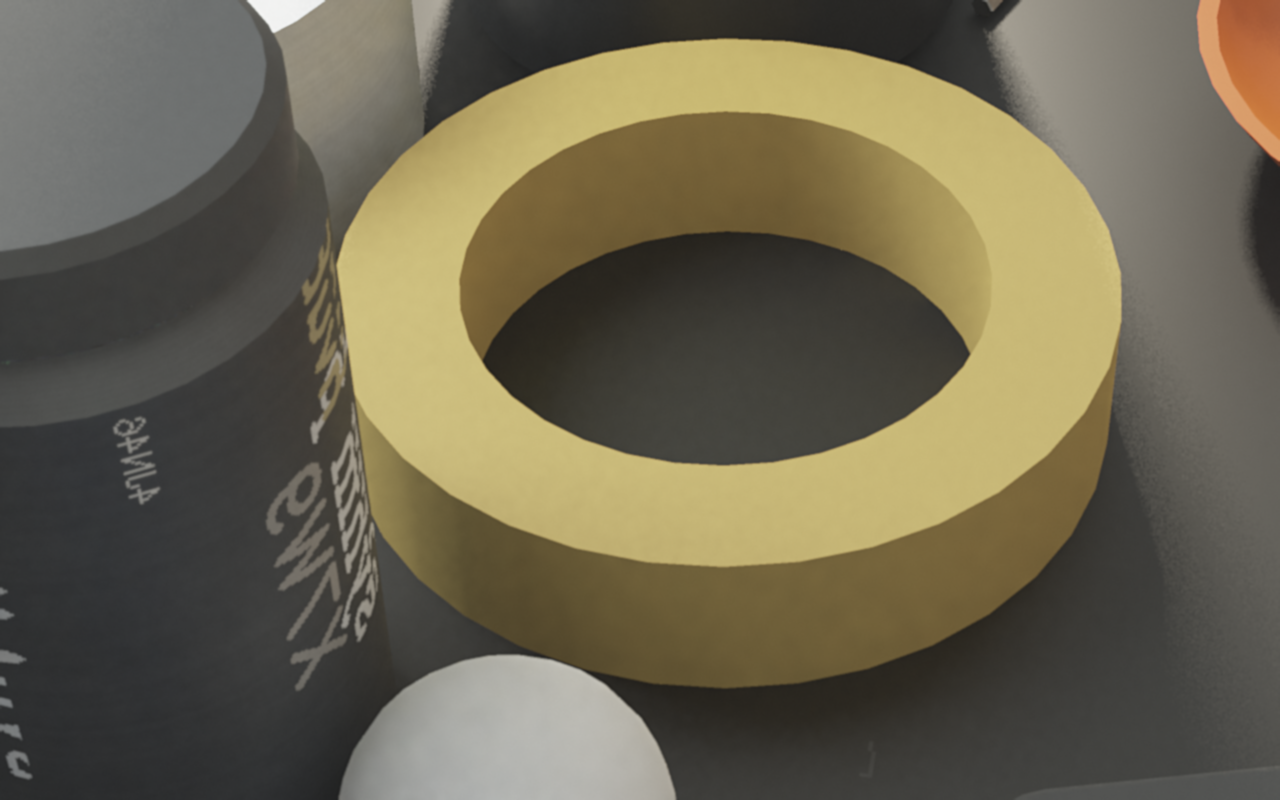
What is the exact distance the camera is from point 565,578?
0.374 m

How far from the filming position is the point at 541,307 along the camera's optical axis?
0.438 meters

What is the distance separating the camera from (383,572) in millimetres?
399

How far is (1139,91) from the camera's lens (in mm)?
472

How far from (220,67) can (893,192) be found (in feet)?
0.498

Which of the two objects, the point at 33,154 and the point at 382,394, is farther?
the point at 382,394

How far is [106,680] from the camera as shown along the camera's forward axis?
32.2 centimetres

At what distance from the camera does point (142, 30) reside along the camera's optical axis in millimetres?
309

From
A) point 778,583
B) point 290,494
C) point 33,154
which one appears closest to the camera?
point 33,154

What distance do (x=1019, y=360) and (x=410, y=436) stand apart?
84 millimetres

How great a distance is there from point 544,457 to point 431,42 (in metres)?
0.130

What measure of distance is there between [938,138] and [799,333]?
36 mm

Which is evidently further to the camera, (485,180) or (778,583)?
(485,180)

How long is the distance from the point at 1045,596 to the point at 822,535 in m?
0.041

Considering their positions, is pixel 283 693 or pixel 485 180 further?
pixel 485 180

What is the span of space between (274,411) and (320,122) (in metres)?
0.125

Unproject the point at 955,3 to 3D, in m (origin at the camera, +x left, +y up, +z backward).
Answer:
(-0.054, 0.068, -0.491)

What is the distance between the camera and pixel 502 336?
0.434 metres

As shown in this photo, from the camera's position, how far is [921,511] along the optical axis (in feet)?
1.218

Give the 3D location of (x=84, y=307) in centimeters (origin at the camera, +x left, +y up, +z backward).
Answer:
(5.6, 0.9, -28.8)

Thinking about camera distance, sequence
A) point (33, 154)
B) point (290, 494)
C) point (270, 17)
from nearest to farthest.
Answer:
point (33, 154)
point (290, 494)
point (270, 17)

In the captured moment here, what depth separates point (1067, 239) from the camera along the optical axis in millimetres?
409

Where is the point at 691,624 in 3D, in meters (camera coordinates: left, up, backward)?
(-0.007, -0.030, -0.374)
